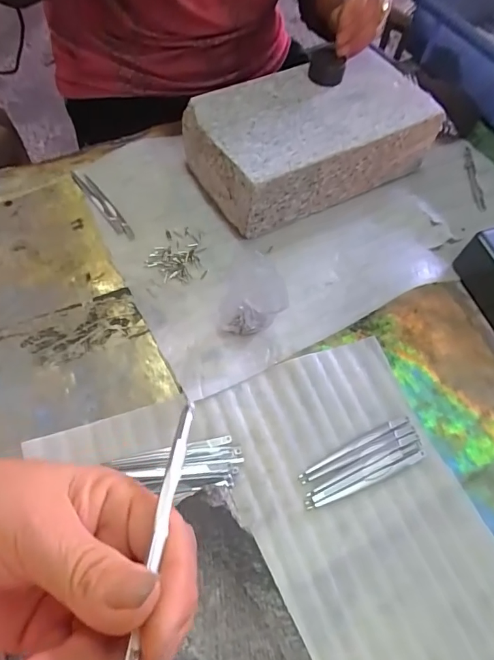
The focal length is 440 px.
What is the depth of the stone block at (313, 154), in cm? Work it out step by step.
Edge pixels: (197, 181), (422, 89)
Physical size: about 26.9 cm
Size in pixels = sqrt((422 - 197)^2 + (181 - 89)^2) = 243 px
Depth = focal length * physical size / size in pixels = 440 * 26.9 / 243 = 48.7 cm
